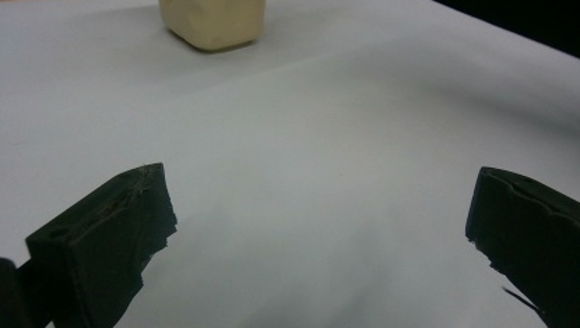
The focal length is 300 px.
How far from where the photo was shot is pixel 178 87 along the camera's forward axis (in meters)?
0.243

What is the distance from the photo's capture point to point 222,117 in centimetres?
22.5

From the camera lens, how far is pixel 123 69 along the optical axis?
249mm

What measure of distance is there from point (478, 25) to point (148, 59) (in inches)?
19.57

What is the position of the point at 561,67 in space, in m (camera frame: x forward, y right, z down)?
(0.409, 0.367, -0.130)

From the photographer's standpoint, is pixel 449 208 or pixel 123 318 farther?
pixel 449 208

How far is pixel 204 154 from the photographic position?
0.197 metres

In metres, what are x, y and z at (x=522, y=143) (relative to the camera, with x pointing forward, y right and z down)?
(0.265, 0.204, -0.018)

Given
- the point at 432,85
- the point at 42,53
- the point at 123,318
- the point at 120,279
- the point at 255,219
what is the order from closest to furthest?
1. the point at 120,279
2. the point at 123,318
3. the point at 255,219
4. the point at 42,53
5. the point at 432,85

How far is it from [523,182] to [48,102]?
26.5cm

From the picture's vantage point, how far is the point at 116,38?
0.282 m

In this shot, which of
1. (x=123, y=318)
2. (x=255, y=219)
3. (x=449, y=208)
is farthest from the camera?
(x=449, y=208)

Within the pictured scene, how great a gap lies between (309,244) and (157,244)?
0.320 ft

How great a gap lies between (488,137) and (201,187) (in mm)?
244

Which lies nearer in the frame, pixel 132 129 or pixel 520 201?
pixel 520 201

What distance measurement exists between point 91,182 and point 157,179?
0.117m

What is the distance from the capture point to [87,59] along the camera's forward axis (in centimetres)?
25.0

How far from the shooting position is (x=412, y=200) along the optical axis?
0.647ft

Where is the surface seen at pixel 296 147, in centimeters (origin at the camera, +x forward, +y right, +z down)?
(21.5, 0.5, -1.2)

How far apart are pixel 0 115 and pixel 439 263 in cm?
28.2

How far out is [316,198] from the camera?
0.608ft

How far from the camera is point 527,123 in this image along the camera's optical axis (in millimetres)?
291

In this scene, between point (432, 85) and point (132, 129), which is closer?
point (132, 129)
